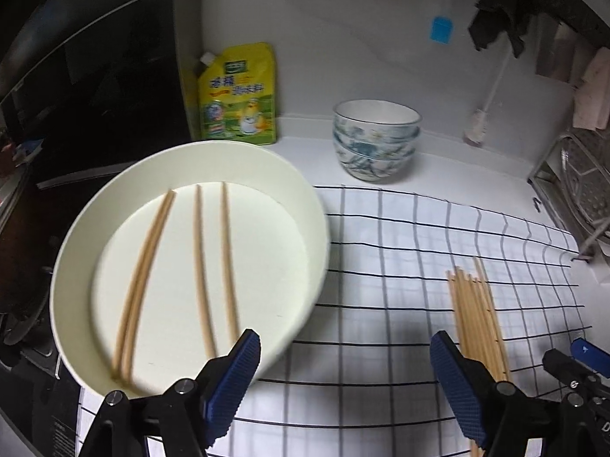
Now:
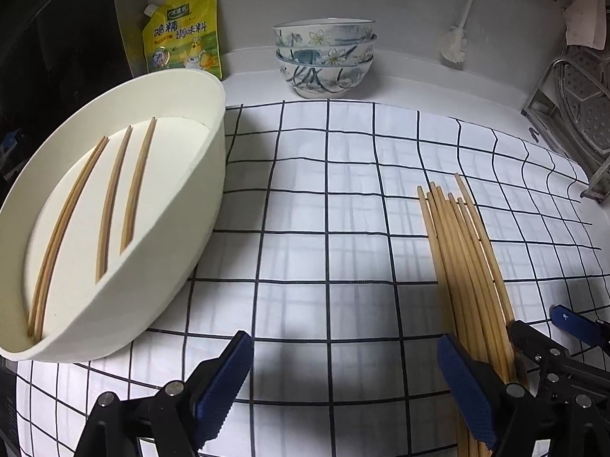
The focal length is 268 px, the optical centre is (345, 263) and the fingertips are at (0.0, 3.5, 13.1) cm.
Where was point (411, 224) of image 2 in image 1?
[442, 301]
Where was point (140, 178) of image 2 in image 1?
[228, 244]
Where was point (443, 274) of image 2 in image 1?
[463, 337]
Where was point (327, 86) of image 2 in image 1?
[377, 173]
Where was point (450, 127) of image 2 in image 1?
[472, 215]
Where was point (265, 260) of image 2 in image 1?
[345, 328]
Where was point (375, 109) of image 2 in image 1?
[416, 200]
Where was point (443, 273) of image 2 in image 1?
[463, 337]
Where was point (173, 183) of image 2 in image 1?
[266, 254]
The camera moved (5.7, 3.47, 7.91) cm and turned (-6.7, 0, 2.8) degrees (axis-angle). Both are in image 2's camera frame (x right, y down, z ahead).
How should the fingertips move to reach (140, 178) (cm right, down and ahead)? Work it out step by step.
Same point in image 1: (228, 244)
Lens distortion: too large to triangulate
Depth by eye ≈ 17.4 cm
Right of the camera ≈ -17.9 cm
Down from the camera ≈ -7.4 cm
From the fingertips = (right, down, depth) - fingertips = (-17.9, -7.4, 17.4) - (0.0, 3.5, 13.1) = (-17.9, -10.9, 4.3) cm
Is that point where the fingertips would close? no
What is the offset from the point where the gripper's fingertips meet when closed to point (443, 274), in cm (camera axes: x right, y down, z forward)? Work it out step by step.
Same point in image 1: (463, 337)
Lens distortion: too large to triangulate
Depth by eye ≈ 18.9 cm
Right of the camera ≈ 7.3 cm
Down from the camera ≈ 0.8 cm
From the fingertips = (right, down, depth) - fingertips = (7.3, 0.8, 18.9) - (0.0, 3.5, 13.1) = (7.3, -2.7, 5.8) cm
Is that point where the fingertips would close? no
